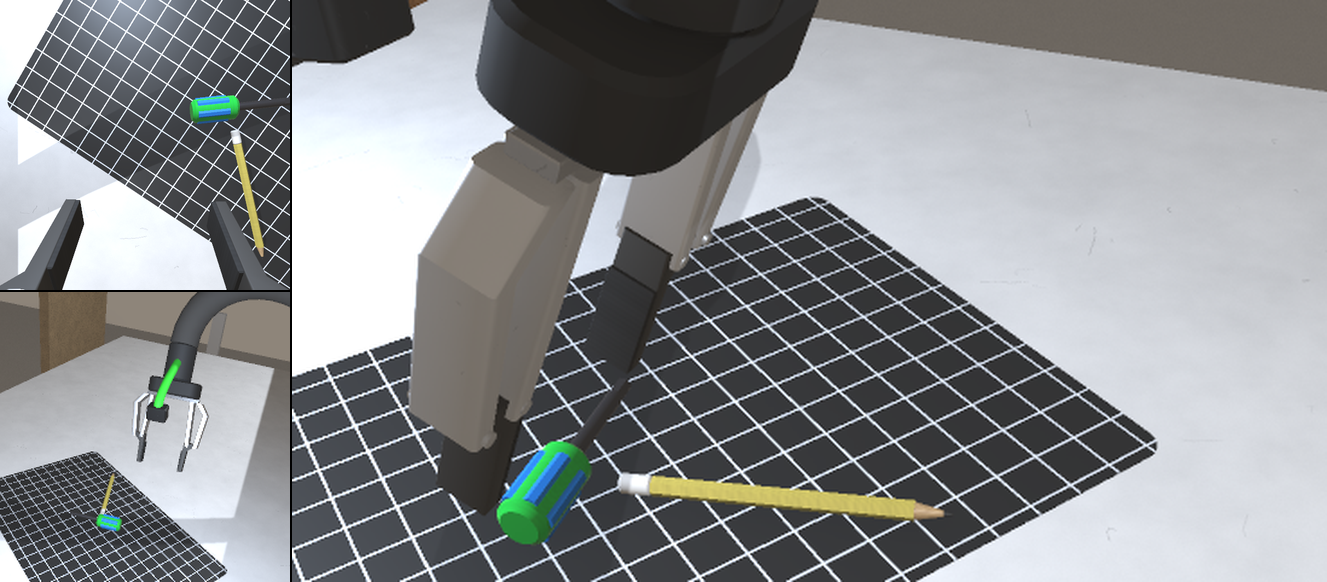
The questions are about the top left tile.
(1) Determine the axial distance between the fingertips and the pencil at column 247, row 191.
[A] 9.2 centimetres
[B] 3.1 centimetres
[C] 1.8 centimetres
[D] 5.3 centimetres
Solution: [A] 9.2 centimetres
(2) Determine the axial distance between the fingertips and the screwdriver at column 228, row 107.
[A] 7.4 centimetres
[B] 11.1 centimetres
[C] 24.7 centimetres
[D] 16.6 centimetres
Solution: [B] 11.1 centimetres
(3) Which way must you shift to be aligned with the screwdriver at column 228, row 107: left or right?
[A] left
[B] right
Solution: [B] right
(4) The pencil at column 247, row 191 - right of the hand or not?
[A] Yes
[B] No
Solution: [A] Yes
